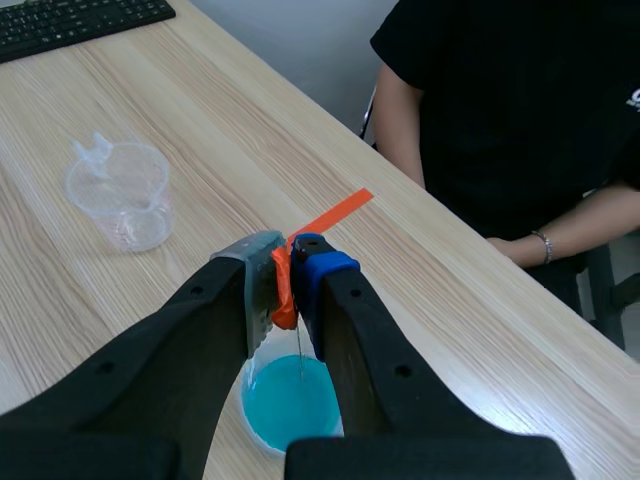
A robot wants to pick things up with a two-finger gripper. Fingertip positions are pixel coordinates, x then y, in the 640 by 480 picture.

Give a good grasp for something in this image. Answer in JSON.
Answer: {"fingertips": [[146, 204], [191, 204]]}

